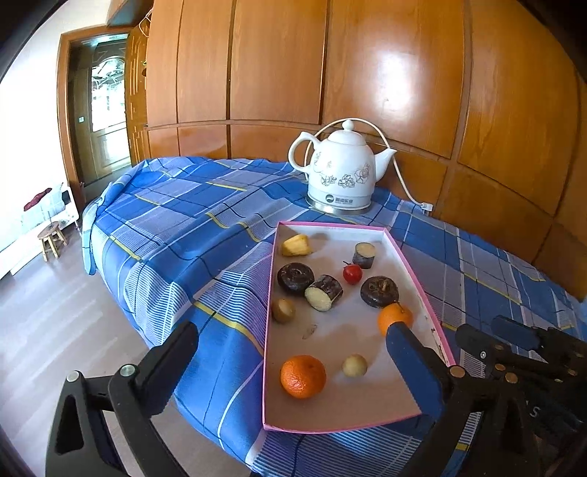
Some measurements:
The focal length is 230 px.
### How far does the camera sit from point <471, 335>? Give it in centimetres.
11.7 cm

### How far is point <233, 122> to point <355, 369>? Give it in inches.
33.6 in

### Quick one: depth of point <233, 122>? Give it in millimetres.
717 mm

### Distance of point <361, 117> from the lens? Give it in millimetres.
505 mm

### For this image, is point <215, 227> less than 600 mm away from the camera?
yes

